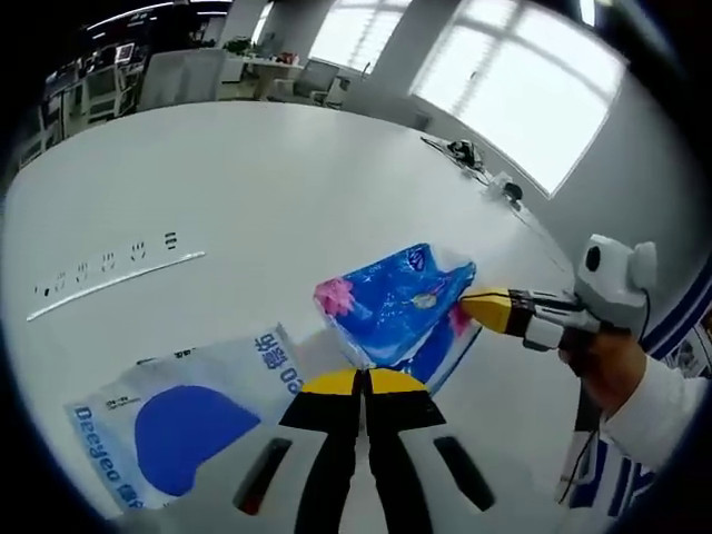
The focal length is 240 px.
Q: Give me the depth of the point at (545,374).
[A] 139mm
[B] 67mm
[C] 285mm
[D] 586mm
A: C
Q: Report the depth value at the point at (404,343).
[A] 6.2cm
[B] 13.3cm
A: B
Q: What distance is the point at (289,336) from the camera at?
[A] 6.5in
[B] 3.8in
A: A
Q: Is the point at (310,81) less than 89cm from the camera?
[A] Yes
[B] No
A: B
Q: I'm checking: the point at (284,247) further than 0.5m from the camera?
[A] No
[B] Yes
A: A
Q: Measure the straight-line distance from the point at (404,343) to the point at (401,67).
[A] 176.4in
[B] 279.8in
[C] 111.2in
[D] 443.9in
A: C
